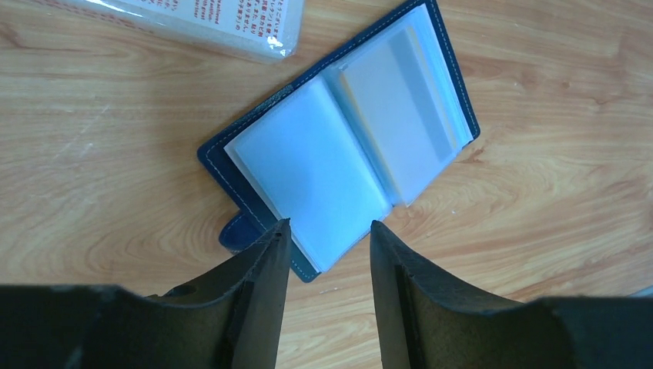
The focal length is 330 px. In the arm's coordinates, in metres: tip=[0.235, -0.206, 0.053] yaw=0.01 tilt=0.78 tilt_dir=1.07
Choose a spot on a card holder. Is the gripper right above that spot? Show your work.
Card holder: pixel (318, 164)
Going straight down, the gripper lands at: (302, 207)
Gap right in the picture ≈ 0.009 m
Gap up in the picture ≈ 0.023 m
Picture right, in the arm's axes = (cos(yaw), sin(yaw)) = (cos(0.01), sin(0.01)) = (1.000, 0.010)
Picture up, in the arm's axes = (-sin(yaw), cos(yaw)) = (-0.010, 1.000)
Move = gap right × picture right + gap up × picture up = 0.009 × (1.000, 0.010) + 0.023 × (-0.010, 1.000) = (0.009, 0.023) m
Goal = tip + move = (0.235, -0.206) + (0.009, 0.023) = (0.244, -0.183) m
Distance to move = √(0.009² + 0.023²) = 0.025 m
Lined up (within 0.02 m)? 0.025 ≥ 0.02, so no
